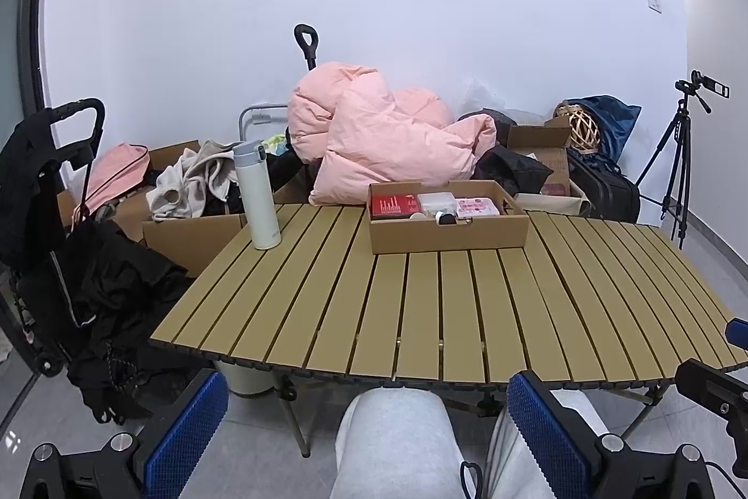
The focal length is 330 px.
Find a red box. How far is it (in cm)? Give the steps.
Position in the image: (393, 205)
Opposite edges: (369, 207), (420, 206)
Size in pixels = √((420 - 369)² + (207 - 206)²) = 51 px
Physical size ≈ 10.9 cm
Depth = focal length · physical size / size in pixels = 330 · 10.9 / 51 = 70.5 cm
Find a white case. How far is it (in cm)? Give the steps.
Position in the image: (436, 200)
Opposite edges: (419, 206), (455, 204)
Size in pixels = √((455 - 419)² + (206 - 204)²) = 36 px
Physical size ≈ 8.2 cm
Depth = focal length · physical size / size in pixels = 330 · 8.2 / 36 = 75.2 cm
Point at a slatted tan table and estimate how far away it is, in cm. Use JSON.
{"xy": [423, 321], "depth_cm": 47.1}
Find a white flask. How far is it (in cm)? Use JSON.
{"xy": [257, 195], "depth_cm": 60.8}
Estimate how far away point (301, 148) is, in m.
0.922
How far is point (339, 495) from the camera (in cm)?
28.3
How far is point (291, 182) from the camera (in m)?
1.027
